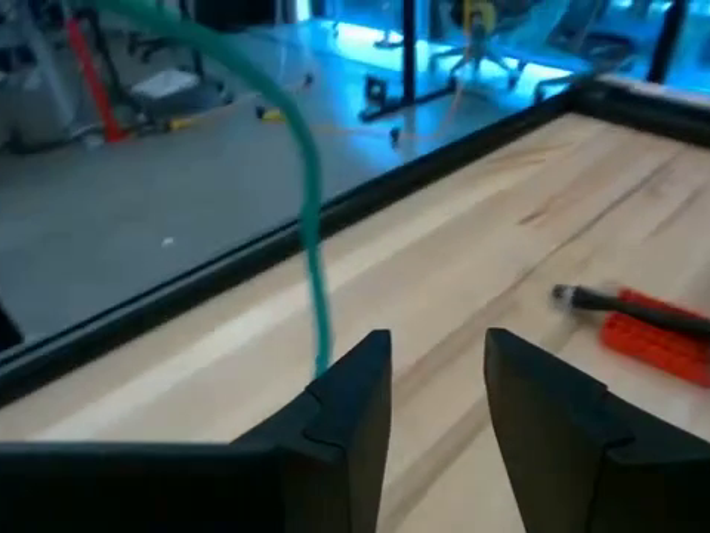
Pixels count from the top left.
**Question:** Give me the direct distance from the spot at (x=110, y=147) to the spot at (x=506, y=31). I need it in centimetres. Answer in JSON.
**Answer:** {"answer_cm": 251}

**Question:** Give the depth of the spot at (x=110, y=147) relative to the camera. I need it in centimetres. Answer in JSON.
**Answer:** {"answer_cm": 268}

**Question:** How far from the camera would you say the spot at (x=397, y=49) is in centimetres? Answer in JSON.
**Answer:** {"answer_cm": 382}

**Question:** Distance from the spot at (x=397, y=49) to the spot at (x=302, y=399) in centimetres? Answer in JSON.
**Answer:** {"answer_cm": 415}

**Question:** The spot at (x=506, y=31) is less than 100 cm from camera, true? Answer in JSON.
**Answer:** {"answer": false}

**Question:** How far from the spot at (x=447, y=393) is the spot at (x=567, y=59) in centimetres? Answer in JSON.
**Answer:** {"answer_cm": 307}

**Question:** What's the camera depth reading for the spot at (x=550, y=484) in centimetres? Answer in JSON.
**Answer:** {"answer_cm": 7}

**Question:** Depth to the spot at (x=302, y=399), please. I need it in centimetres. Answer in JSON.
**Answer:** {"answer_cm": 7}

